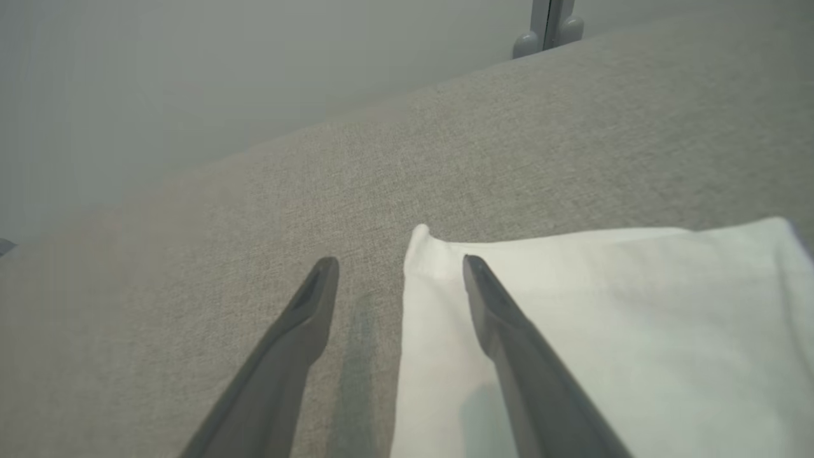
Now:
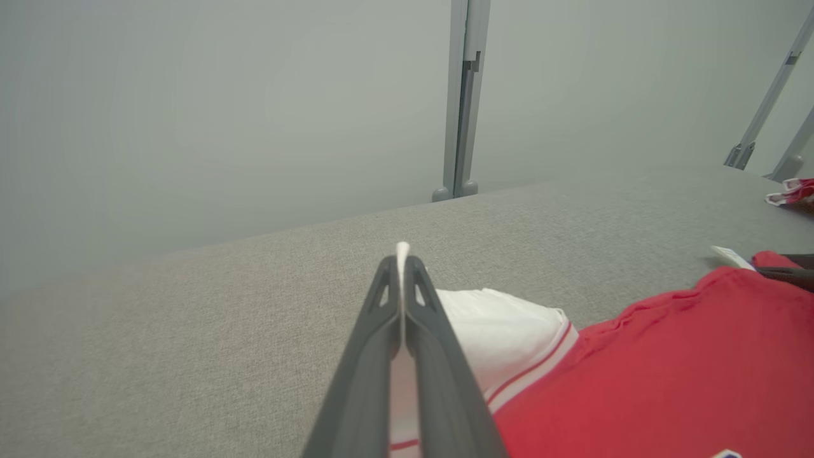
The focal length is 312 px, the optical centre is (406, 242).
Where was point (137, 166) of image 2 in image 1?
[114, 61]
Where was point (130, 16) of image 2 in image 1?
out of view
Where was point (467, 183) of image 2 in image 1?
[566, 22]
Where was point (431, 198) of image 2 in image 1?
[512, 52]
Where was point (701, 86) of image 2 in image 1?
out of view
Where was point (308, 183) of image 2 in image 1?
[335, 51]
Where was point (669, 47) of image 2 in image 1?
out of view
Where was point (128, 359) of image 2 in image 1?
[80, 379]
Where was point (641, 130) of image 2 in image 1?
out of view
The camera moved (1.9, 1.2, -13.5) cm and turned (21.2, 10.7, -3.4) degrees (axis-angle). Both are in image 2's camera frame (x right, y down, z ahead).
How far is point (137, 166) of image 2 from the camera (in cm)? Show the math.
Match in image 1: (114, 61)
Lens distortion: too large to triangulate
Depth by eye ≈ 48.2 cm
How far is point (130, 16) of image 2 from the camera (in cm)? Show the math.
Match in image 1: out of view, so can't triangulate
Depth by eye ≈ 38.7 cm
